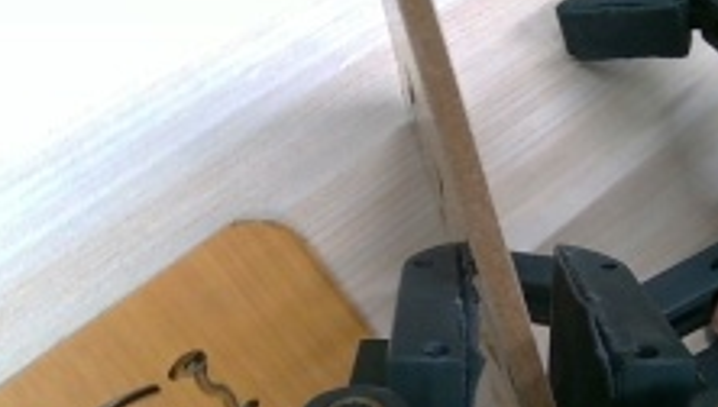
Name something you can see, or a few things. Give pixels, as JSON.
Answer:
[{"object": "thin board", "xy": [477, 230]}]

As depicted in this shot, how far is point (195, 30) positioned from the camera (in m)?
0.224

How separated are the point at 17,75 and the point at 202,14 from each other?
0.178 ft

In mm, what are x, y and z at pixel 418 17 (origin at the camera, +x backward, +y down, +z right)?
(-92, -24, 8)

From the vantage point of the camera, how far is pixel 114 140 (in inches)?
8.36

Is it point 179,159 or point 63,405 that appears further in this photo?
point 179,159

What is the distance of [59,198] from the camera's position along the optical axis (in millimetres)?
206

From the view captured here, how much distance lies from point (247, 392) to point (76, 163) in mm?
81

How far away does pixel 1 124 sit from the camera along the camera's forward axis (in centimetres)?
20.8

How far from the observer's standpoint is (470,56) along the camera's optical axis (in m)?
0.239

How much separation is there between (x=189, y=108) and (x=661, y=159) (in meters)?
0.160

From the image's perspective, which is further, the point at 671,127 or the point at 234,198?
the point at 671,127

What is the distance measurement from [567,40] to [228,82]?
0.369ft

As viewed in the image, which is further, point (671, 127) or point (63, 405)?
point (671, 127)

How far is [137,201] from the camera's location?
209 mm

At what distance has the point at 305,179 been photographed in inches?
8.64

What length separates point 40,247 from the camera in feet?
0.663

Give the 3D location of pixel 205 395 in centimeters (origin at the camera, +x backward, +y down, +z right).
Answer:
(-18.9, 5.2, -4.1)
